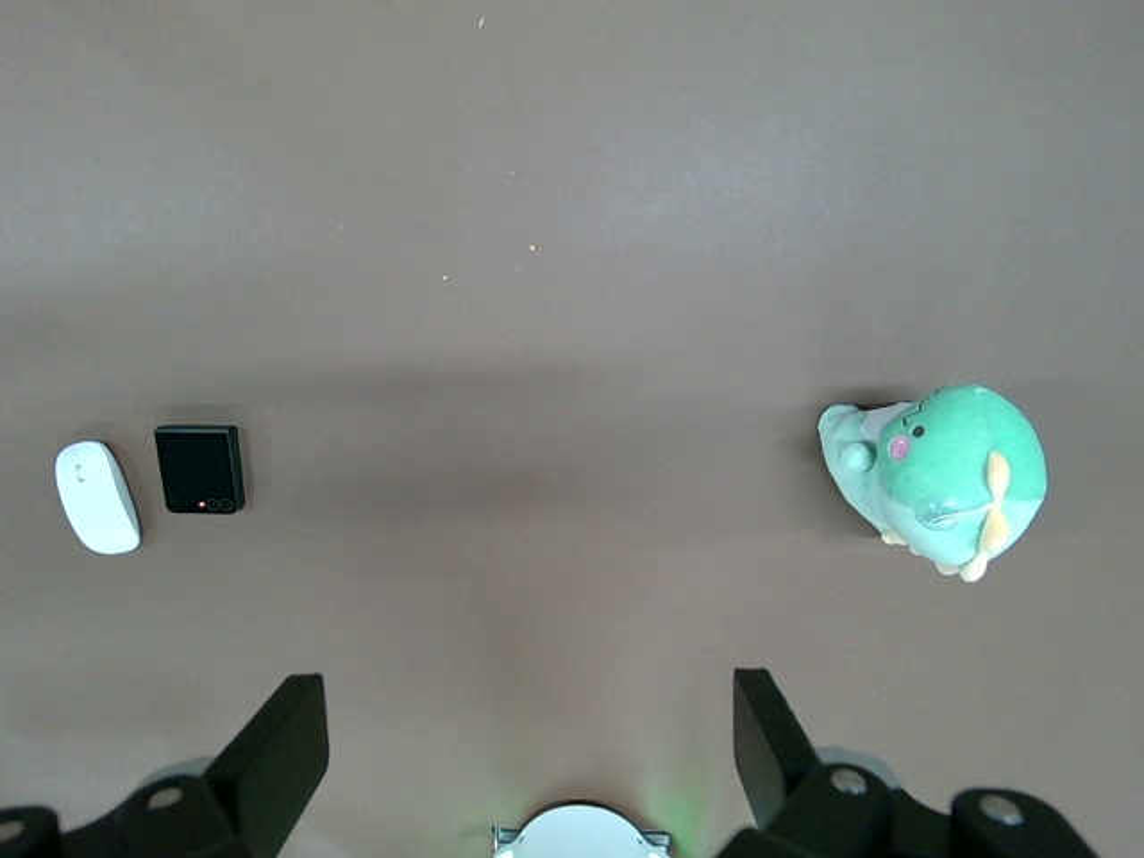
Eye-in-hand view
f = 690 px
The estimated width of the white mouse at <90, 478> is 62 mm.
